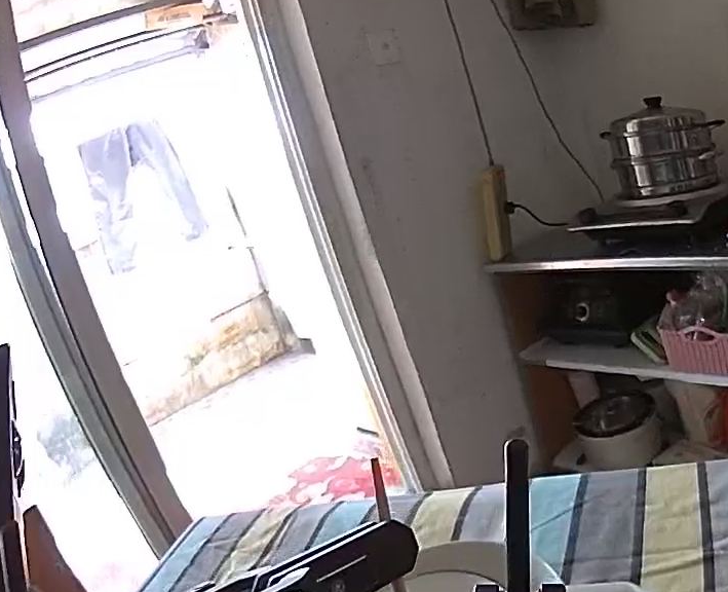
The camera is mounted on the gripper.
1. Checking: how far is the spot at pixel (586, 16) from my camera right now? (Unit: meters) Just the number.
1.56
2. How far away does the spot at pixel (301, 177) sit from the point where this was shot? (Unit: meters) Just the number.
1.46
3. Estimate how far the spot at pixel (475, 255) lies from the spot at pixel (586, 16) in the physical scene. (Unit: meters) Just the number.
0.75
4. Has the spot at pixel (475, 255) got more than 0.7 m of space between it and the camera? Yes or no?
Yes
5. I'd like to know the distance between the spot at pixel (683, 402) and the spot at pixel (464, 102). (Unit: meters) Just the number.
0.95
